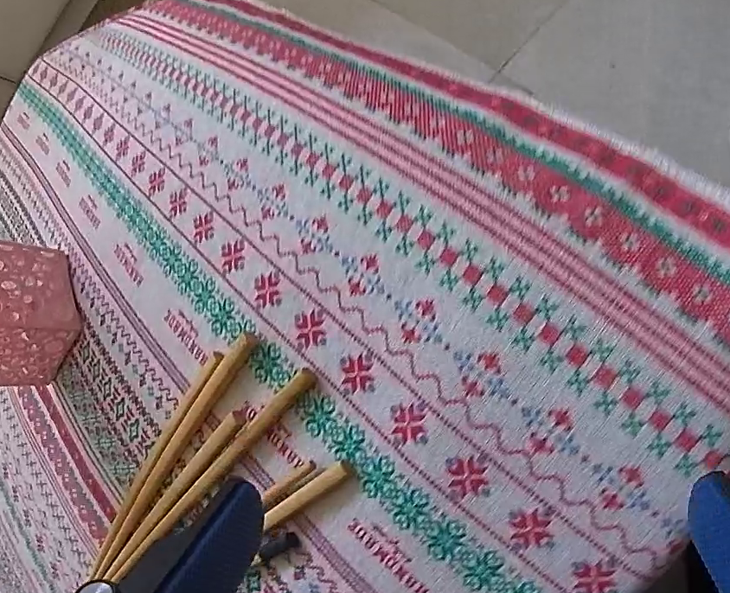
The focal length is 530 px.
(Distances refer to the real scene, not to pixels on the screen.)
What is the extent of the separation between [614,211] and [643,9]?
388 millimetres

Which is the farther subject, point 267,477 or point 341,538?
point 267,477

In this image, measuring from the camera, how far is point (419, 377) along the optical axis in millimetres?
191

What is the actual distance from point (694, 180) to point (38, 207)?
1.506 feet

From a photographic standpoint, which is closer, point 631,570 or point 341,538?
point 631,570

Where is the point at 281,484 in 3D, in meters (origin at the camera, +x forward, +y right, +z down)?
(0.217, -0.038, 0.079)

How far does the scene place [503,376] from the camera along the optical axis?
174 millimetres

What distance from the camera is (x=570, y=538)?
0.156 metres

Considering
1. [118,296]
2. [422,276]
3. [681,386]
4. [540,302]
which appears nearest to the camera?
[681,386]

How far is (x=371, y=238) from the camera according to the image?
20.8cm

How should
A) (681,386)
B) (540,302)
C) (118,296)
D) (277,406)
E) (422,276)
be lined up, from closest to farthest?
(681,386) → (540,302) → (422,276) → (277,406) → (118,296)

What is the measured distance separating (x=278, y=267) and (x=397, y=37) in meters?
0.419

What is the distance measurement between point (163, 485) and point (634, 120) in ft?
1.474

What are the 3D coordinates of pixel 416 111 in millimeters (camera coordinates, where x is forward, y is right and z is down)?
(212, 19, -77)

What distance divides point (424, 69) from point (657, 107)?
277 millimetres

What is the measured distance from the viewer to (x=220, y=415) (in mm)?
245

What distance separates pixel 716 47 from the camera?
370mm

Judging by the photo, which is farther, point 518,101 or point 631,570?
point 518,101

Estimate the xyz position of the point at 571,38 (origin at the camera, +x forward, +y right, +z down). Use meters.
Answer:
(0.442, 0.184, -0.253)

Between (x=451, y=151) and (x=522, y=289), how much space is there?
0.061 m

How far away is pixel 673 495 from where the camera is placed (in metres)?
0.140

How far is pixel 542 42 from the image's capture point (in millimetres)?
456

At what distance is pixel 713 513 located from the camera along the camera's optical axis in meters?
0.083
